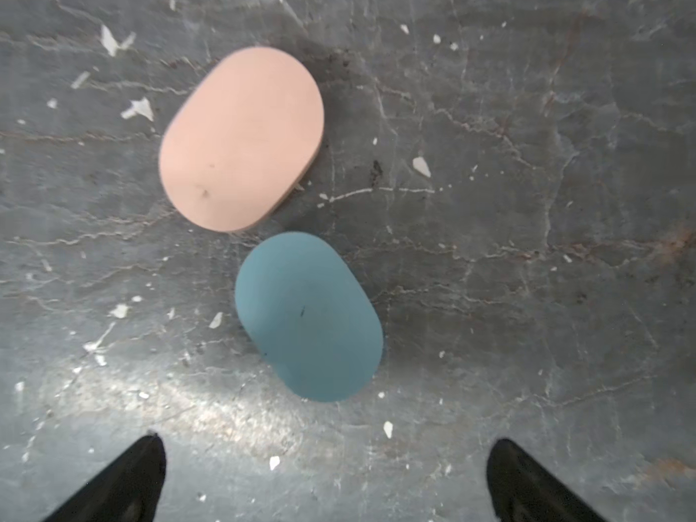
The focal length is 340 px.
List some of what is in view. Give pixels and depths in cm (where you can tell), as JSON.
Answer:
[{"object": "peach case", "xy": [240, 138], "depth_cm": 10.4}, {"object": "blue case", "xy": [308, 316]}]

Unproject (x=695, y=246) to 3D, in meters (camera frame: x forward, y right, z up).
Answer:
(0.159, 0.156, 0.006)

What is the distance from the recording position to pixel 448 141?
13.9cm

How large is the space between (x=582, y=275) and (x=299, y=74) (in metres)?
0.141

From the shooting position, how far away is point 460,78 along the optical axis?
0.137 meters

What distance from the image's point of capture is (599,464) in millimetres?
162

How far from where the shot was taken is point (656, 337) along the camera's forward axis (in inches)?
6.30

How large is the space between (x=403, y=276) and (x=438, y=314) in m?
0.022

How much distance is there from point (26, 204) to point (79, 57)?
0.178ft

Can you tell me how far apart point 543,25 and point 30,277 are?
0.222 m

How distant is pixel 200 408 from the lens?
0.134 metres

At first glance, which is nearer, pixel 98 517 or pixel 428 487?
pixel 98 517

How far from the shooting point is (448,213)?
141mm

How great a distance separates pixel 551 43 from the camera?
5.57 inches

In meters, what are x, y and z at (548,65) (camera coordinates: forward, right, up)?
(0.142, 0.082, 0.075)

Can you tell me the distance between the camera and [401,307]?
5.59 inches

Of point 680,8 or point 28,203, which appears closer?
point 28,203
